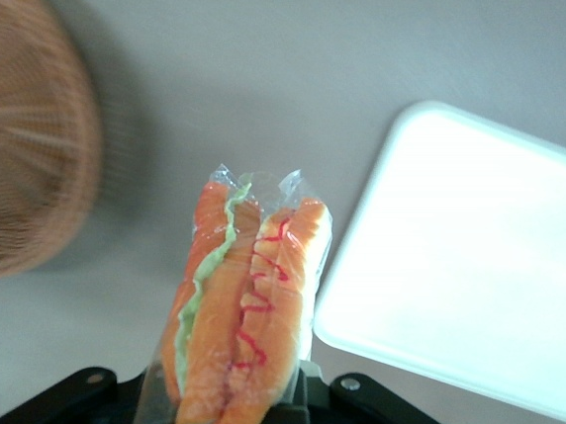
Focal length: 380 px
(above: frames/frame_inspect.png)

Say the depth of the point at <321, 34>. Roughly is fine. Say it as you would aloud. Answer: thirty-three centimetres
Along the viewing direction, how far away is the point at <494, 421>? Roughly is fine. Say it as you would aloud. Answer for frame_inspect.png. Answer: forty-five centimetres
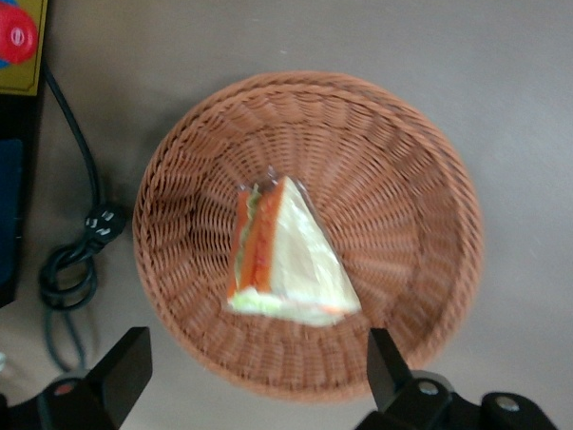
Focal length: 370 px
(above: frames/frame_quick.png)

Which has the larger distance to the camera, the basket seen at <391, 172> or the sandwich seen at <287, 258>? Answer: the basket
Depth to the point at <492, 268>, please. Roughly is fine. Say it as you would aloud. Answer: thirty-four centimetres
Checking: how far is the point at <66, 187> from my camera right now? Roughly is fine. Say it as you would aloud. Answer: thirty-eight centimetres
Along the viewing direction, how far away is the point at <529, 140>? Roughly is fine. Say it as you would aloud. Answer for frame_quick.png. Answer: thirty-one centimetres
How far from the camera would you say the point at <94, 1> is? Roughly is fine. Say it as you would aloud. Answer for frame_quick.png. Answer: thirty-four centimetres
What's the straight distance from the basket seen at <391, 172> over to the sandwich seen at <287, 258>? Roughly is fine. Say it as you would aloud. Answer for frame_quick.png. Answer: thirteen centimetres
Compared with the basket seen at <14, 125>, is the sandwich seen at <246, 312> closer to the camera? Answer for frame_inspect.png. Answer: yes
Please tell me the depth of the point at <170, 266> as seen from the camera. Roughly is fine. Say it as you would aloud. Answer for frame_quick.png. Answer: thirty-five centimetres
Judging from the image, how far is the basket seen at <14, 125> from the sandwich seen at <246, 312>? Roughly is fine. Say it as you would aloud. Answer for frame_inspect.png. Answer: thirty-six centimetres
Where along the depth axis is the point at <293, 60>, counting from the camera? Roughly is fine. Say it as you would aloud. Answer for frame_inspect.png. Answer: thirty-three centimetres
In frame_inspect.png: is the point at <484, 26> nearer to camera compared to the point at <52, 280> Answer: yes
